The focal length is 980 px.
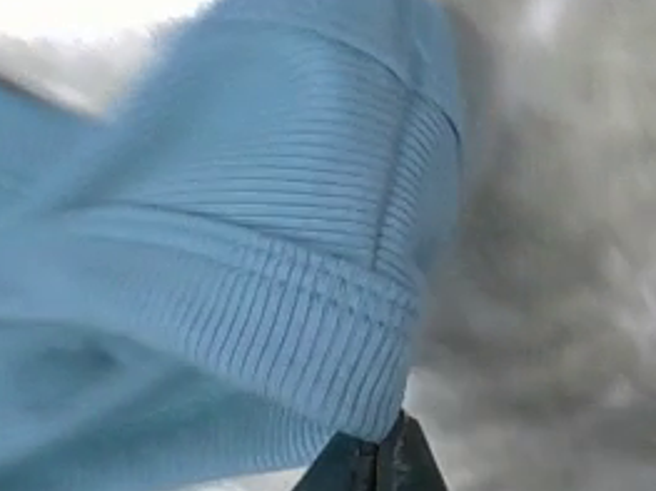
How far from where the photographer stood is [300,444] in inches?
6.68

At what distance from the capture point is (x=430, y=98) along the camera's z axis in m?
0.16

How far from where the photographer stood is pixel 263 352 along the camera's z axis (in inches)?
5.80

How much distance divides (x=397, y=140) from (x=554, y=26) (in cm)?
3.4

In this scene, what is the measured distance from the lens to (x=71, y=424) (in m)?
0.18

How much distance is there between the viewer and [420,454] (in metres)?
0.12

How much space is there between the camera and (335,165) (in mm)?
151

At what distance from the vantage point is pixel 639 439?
168mm

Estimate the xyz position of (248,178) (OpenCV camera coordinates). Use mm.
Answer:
(-12, -10, 156)

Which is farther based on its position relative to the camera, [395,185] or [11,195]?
[11,195]

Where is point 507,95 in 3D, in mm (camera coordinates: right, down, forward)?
(30, -25, 166)

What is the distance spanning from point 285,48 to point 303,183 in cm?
2.3

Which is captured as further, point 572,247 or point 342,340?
point 572,247

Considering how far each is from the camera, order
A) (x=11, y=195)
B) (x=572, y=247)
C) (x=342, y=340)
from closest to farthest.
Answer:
(x=342, y=340)
(x=572, y=247)
(x=11, y=195)

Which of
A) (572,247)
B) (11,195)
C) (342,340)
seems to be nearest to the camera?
(342,340)

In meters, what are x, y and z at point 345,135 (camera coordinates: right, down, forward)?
(0.003, -0.017, 0.152)

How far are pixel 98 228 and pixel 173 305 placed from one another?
22 mm

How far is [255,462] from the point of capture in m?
0.18

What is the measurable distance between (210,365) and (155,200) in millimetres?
31

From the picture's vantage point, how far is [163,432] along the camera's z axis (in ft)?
0.59

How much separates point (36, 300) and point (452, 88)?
78mm
